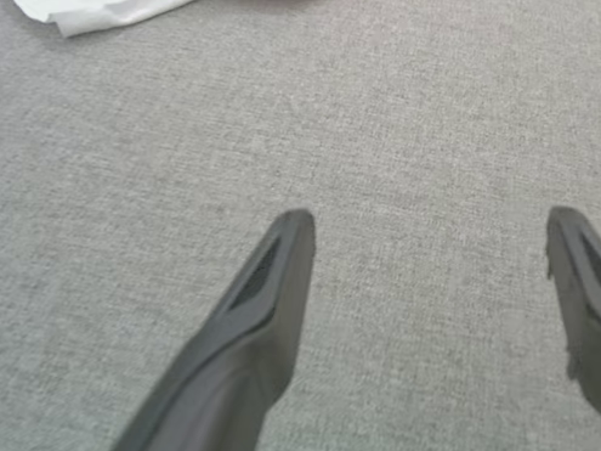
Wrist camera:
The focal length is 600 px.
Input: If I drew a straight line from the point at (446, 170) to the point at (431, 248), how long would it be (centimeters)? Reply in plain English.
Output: A straight line from the point at (446, 170) to the point at (431, 248) would be 3.5 centimeters long.
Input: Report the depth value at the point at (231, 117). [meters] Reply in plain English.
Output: From where the picture was taken, the point at (231, 117) is about 0.215 meters away.
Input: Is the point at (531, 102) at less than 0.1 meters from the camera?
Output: No.
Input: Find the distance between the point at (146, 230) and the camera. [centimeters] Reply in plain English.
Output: The camera sees the point at (146, 230) at a depth of 18.5 centimeters.
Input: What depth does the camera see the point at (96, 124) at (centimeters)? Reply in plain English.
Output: The camera sees the point at (96, 124) at a depth of 21.3 centimeters.
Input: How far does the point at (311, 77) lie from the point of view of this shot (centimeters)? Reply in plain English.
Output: The distance between the lens and the point at (311, 77) is 23.2 centimeters.
